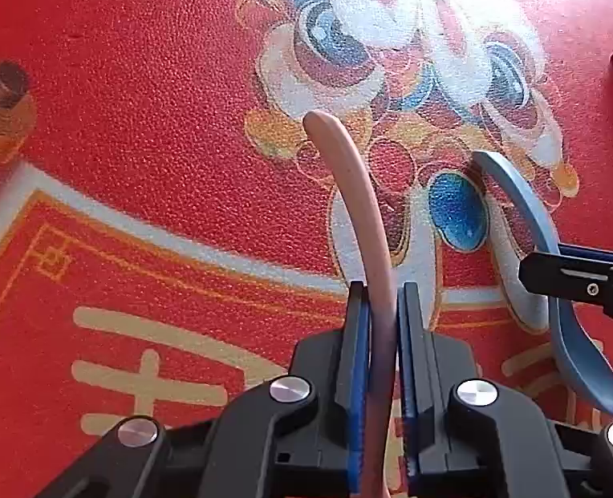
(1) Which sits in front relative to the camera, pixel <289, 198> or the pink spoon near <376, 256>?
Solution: The pink spoon near <376, 256> sits closer.
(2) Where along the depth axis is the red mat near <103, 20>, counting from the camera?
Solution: About 18.4 cm.
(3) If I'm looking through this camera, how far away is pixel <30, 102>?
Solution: It's 16.3 cm away.
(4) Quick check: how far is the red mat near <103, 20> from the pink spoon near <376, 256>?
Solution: I get 15.7 cm.
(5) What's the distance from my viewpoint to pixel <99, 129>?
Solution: Around 17.1 cm.
